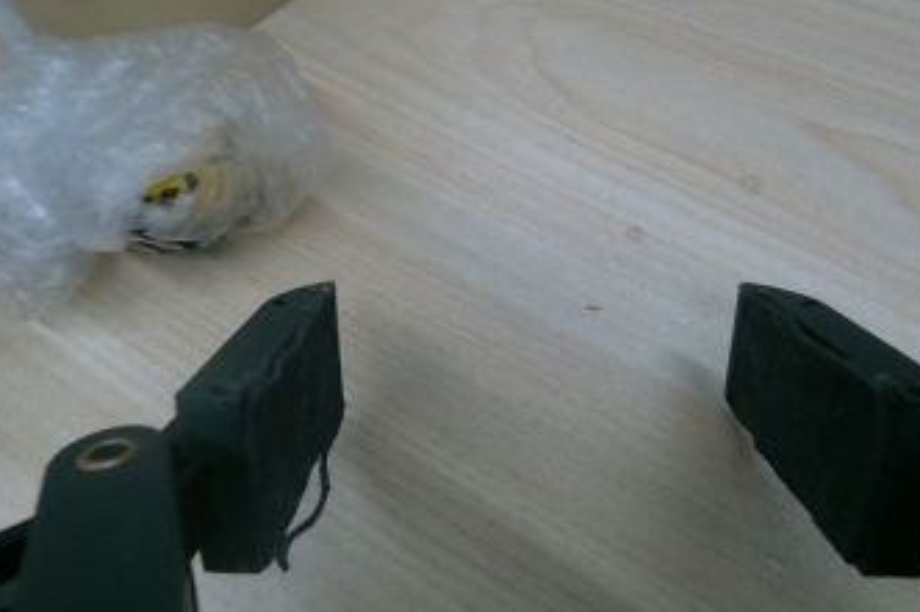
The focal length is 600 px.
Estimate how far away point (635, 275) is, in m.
0.121
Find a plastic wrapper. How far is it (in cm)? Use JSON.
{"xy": [101, 145], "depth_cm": 10.5}
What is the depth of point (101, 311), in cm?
12.6
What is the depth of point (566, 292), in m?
0.120
